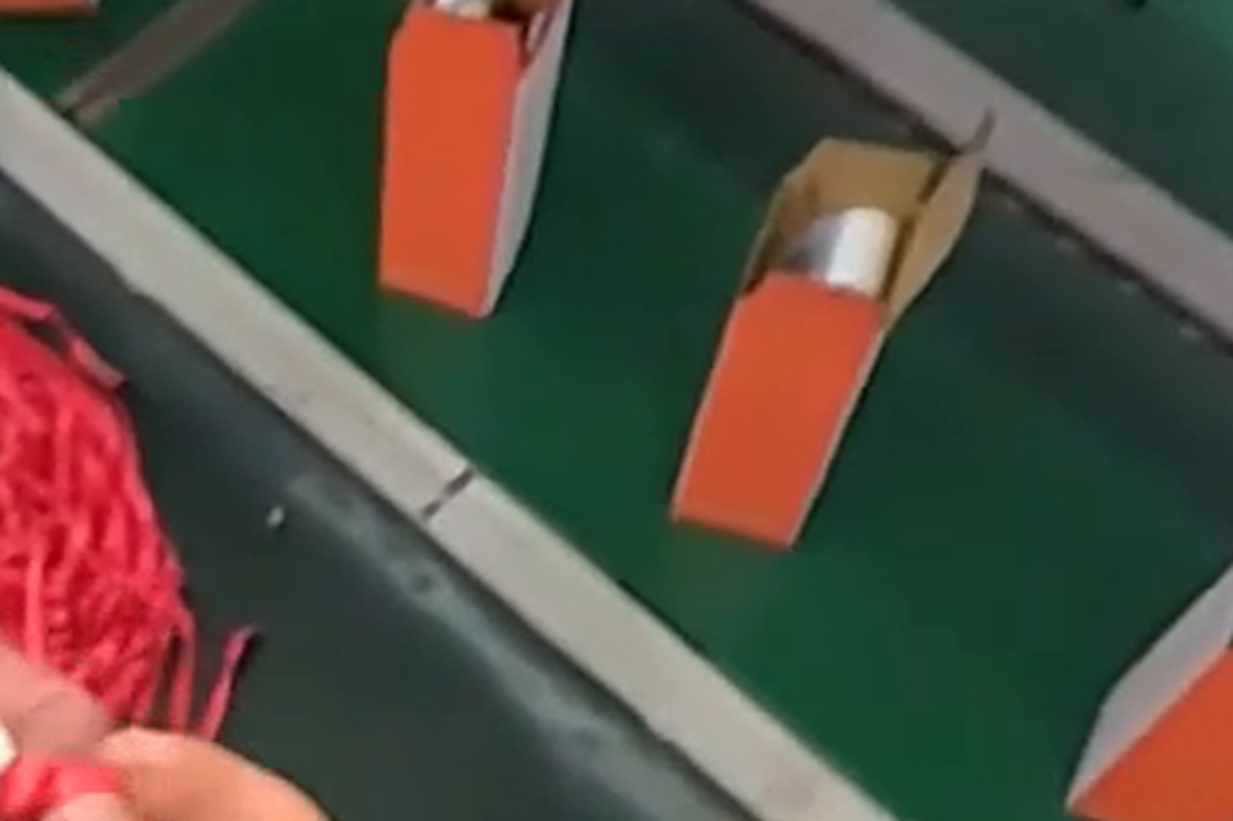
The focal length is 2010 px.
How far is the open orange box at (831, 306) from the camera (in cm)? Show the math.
Edges: (984, 116), (756, 542)
Real size ≈ 20.4 cm
Size in pixels = √((984 - 756)² + (542 - 116)²) = 483 px
Depth = focal length · real size / size in pixels = 2010 · 20.4 / 483 = 84.9 cm
